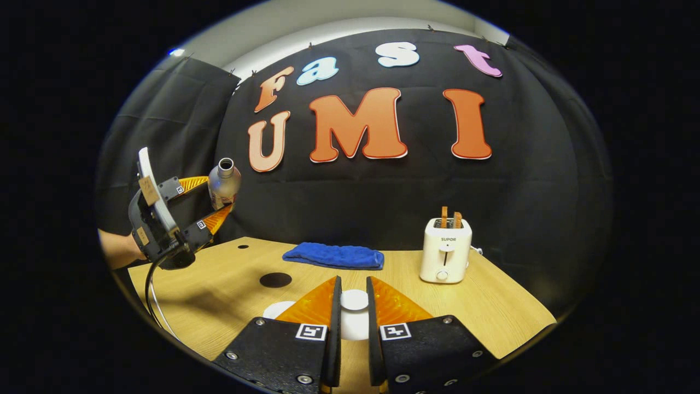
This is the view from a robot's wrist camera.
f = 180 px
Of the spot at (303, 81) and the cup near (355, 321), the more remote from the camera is the spot at (303, 81).
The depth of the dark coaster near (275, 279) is 47 cm.
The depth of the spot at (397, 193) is 63 cm.
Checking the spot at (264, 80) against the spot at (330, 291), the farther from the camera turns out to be the spot at (264, 80).
